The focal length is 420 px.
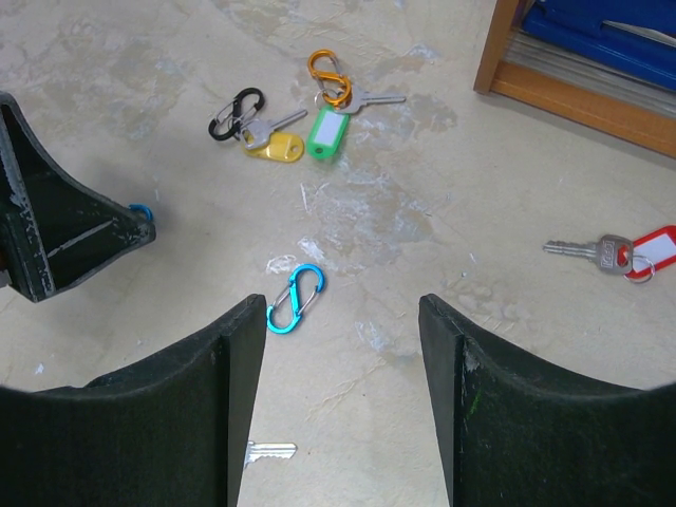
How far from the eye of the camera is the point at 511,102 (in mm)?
290

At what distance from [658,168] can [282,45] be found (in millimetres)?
282

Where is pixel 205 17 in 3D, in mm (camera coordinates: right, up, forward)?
(-116, 200, 340)

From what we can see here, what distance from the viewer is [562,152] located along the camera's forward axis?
0.914 ft

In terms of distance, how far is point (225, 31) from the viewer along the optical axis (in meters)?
0.334

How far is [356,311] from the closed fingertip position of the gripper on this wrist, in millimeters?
128

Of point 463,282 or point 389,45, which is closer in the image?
point 463,282

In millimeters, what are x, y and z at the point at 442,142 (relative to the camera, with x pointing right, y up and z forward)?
(68, 82, 291)

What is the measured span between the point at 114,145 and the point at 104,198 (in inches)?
4.51

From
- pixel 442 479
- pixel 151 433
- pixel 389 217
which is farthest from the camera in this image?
pixel 389 217

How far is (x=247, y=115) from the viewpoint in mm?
316

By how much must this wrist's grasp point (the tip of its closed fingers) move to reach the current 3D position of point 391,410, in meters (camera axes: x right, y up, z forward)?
(0.030, -0.079, 0.111)

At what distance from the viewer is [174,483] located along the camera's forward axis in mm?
73

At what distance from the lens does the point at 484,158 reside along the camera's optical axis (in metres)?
0.285

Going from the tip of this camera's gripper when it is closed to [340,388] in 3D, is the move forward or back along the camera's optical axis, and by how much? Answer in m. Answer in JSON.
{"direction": "forward", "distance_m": 0.118}

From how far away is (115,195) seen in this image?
1.042ft

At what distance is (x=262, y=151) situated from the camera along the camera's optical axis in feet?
1.005

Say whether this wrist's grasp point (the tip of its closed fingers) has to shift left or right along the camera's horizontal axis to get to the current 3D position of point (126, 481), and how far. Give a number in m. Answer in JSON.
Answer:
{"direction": "left", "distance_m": 0.031}

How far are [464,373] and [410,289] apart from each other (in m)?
0.181

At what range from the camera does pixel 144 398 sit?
0.197 feet

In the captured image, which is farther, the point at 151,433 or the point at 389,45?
the point at 389,45

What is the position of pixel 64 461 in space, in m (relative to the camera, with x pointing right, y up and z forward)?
(-0.033, -0.024, 0.048)

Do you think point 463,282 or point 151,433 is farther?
point 463,282

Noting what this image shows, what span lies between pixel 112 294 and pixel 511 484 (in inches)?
12.02

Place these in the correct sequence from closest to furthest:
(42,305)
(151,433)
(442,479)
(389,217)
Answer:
(151,433) → (442,479) → (389,217) → (42,305)

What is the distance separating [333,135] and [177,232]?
13.4 centimetres

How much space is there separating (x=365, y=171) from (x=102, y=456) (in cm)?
25.9
